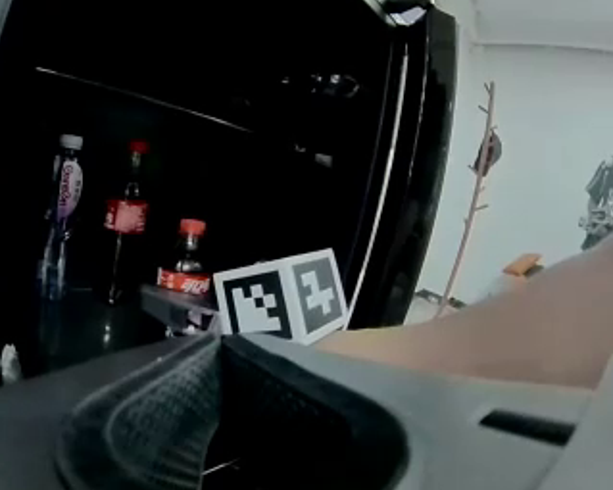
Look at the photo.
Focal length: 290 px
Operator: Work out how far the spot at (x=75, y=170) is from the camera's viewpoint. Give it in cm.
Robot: roughly 28.3 centimeters
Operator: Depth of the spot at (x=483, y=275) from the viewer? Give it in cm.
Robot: roughly 296.4 centimeters
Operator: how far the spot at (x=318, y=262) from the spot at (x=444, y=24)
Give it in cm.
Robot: roughly 29.3 centimeters
